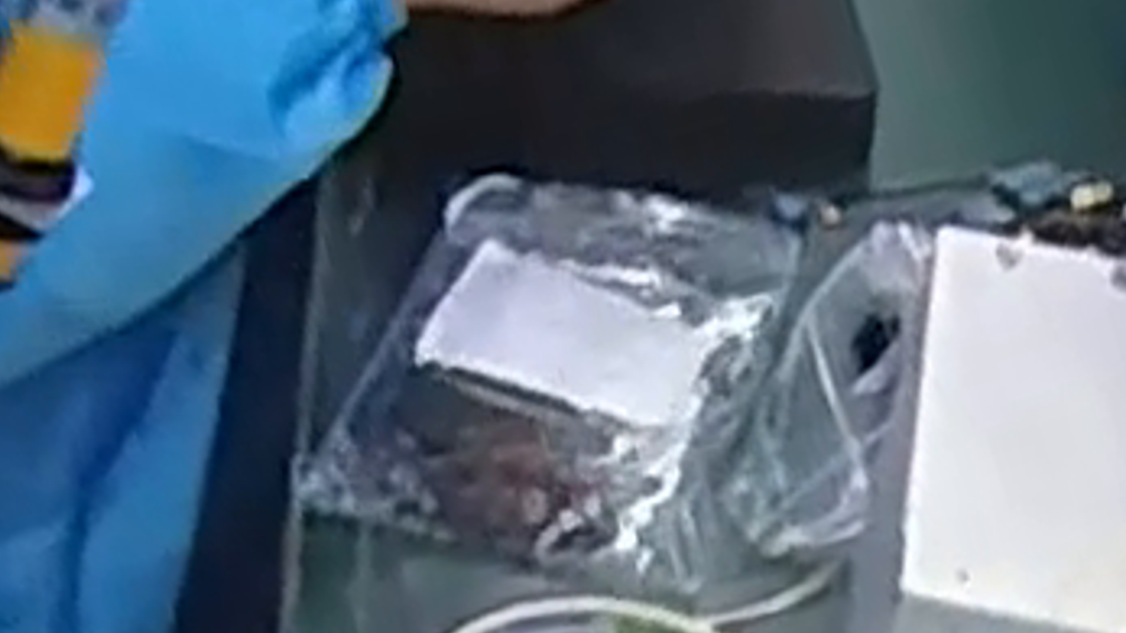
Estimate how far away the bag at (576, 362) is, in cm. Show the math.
Endpoints: (381, 335), (890, 432)
Real span ≈ 13.6 cm
Apparent span = √((890 - 381)² + (432 - 335)²) = 518 px
Focal length ≈ 2420 px
Depth = focal length × real span / apparent span = 2420 × 13.6 / 518 = 63.5 cm
